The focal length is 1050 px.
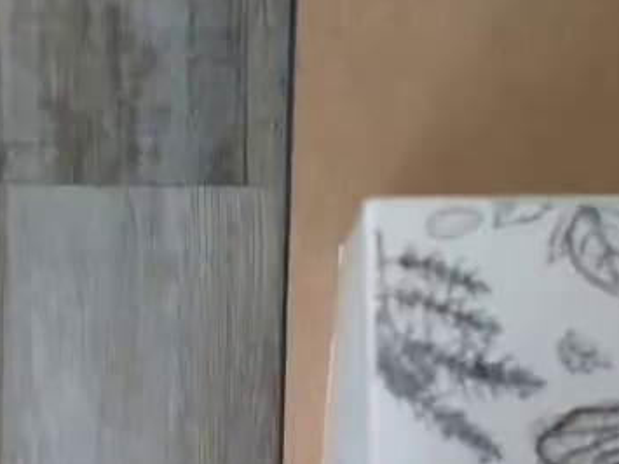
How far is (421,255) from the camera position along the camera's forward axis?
10.6 cm

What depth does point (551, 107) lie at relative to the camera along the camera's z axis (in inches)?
11.30

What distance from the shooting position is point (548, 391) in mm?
103

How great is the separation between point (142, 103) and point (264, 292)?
77mm

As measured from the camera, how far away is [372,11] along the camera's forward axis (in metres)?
0.288

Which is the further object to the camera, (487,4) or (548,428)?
(487,4)

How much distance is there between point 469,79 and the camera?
0.287 meters

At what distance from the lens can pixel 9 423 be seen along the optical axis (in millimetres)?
356

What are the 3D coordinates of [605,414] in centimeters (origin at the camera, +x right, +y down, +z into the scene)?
(2.9, 1.8, 10.2)

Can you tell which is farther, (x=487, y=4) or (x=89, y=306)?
(x=89, y=306)

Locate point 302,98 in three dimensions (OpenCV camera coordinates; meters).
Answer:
(-0.002, -0.037, 0.288)

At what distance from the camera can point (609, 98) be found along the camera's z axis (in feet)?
0.942

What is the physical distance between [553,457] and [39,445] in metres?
0.283

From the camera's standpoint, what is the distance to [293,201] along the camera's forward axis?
288mm

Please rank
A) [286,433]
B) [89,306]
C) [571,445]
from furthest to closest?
[89,306] > [286,433] > [571,445]

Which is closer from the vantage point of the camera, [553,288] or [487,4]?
[553,288]

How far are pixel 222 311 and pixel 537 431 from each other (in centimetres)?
26.1

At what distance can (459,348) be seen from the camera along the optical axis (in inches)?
4.11

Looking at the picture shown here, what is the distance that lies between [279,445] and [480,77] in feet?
0.478

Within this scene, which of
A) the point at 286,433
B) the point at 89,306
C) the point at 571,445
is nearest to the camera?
the point at 571,445

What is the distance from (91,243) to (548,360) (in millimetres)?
274

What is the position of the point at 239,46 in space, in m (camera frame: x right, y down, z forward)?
(-0.024, -0.064, 0.362)

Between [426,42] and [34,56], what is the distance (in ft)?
0.482
